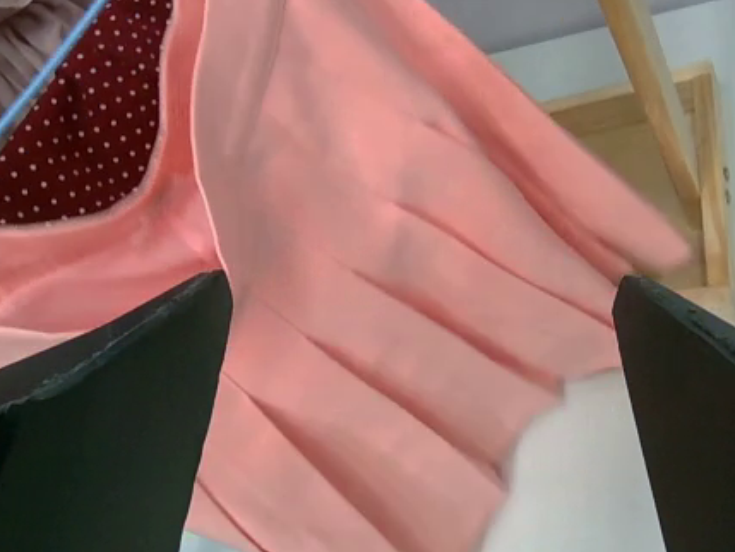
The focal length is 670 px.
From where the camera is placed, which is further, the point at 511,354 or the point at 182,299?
the point at 511,354

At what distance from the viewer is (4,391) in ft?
0.31

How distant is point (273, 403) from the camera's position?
1.501 feet

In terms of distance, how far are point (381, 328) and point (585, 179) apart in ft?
0.57

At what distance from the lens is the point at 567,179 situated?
44.6 centimetres

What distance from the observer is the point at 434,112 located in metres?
0.40

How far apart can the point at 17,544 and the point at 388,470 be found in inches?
17.28

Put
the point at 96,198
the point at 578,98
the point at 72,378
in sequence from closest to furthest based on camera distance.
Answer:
the point at 72,378, the point at 96,198, the point at 578,98

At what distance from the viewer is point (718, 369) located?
0.10m

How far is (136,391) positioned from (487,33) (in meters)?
0.75

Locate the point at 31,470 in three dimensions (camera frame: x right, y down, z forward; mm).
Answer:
(-44, 25, 91)

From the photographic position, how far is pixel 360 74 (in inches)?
15.20

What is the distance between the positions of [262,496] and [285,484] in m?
0.02

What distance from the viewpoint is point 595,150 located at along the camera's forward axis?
64.3 cm

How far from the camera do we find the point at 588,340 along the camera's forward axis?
50.3cm

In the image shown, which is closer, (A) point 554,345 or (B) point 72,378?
(B) point 72,378

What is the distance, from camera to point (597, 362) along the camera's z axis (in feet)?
1.71

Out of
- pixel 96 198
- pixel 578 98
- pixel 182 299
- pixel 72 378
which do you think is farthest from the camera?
pixel 578 98

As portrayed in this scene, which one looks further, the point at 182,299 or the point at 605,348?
the point at 605,348

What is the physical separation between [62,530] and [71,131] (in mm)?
423

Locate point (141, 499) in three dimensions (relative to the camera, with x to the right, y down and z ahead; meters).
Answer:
(-0.039, 0.038, 0.118)

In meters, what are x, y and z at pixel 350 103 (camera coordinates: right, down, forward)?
(-0.010, -0.101, 0.395)

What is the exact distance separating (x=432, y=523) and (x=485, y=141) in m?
0.30
